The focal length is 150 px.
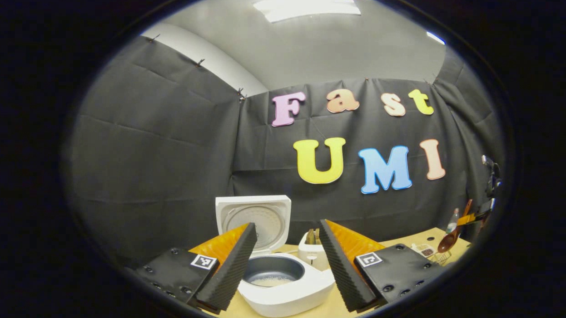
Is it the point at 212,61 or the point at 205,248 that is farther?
the point at 212,61

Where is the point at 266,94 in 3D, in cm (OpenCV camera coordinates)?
(-17.3, -75.7, 135.7)

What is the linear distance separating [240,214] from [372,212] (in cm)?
79.9

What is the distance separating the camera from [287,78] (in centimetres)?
261.8

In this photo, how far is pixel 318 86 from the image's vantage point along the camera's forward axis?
113.1 centimetres

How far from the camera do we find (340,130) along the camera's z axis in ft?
3.148

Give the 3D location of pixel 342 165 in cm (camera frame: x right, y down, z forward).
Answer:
(38.7, 5.0, 89.2)

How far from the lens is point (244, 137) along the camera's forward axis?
1.292 meters

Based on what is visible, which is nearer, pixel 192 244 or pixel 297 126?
pixel 192 244

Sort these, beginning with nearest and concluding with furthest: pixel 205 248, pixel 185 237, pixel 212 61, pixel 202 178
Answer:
pixel 205 248
pixel 185 237
pixel 202 178
pixel 212 61

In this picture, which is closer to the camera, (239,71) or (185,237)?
(185,237)

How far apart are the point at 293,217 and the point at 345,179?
46.5 centimetres

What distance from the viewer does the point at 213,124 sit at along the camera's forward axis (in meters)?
1.083

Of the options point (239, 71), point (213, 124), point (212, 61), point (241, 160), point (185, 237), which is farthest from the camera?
point (239, 71)

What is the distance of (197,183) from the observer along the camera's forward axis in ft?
2.885

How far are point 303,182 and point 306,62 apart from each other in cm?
242.7

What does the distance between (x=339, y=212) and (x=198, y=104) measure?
1360mm

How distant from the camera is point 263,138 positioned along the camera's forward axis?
3.964ft

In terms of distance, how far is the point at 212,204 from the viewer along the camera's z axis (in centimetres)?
96.2

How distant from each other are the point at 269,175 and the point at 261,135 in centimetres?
40.2

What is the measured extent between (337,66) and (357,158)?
2254 millimetres

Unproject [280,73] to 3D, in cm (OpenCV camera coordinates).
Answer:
(-5.6, -197.0, 247.5)

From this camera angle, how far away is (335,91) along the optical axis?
1039 millimetres
